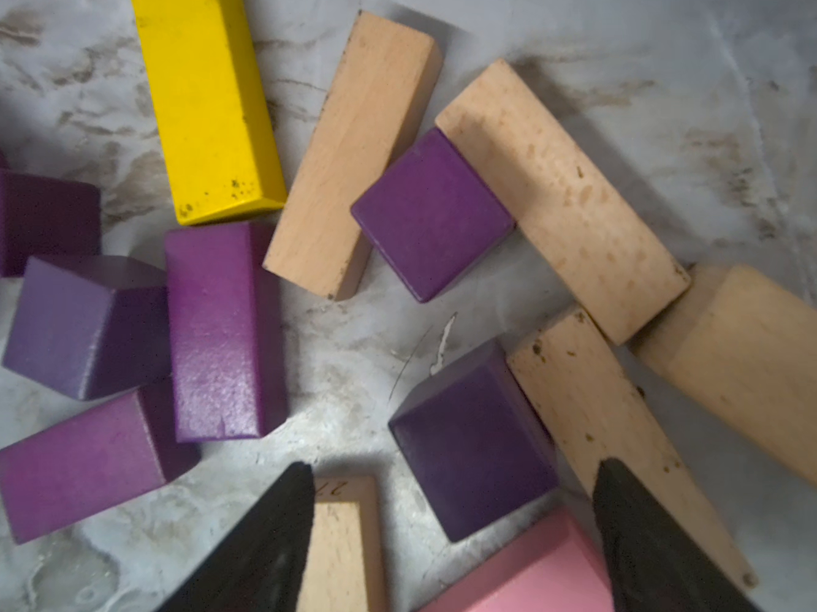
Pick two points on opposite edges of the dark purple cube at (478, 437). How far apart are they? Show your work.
Actual size ≈ 3.2 cm
Opposite edges: (413, 473), (532, 409)
Size in the image = √((532 − 413)² + (473 − 409)²) = 135 px
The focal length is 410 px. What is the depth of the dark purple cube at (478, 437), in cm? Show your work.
Depth = focal length × actual size ÷ size in the image = 410 × 3.2 ÷ 135 = 9.7 cm
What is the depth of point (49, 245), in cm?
12.8
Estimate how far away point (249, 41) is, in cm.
13.3
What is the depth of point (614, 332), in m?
0.106
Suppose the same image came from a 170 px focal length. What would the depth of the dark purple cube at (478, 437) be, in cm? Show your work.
Depth = focal length × actual size ÷ size in the image = 170 × 3.2 ÷ 135 = 4.0 cm
